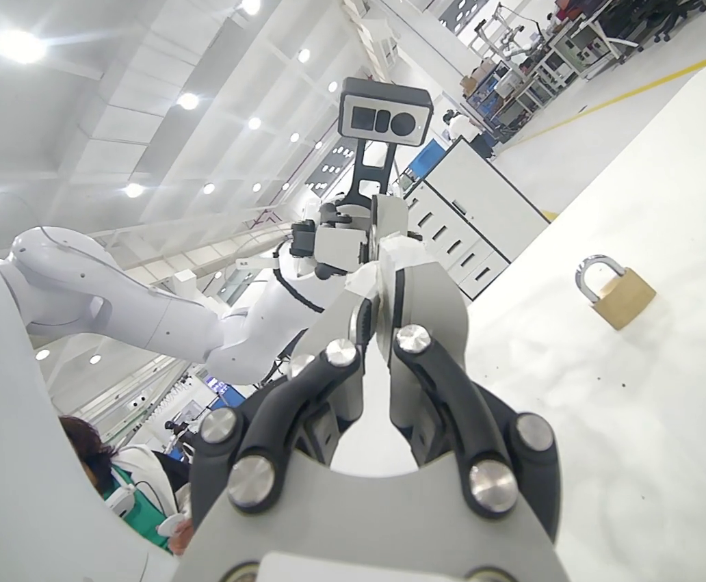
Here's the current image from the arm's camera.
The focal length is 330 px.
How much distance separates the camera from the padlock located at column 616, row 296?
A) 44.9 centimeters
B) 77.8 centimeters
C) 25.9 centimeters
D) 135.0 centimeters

C)

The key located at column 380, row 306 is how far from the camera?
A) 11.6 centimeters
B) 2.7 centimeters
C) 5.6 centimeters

A)

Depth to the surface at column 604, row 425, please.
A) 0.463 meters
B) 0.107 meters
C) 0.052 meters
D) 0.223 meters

D)

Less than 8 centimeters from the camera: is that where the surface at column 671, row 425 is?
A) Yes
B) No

B)

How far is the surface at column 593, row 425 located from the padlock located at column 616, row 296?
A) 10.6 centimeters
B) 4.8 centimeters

A)

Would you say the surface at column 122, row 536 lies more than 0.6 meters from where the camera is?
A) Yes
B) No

B)

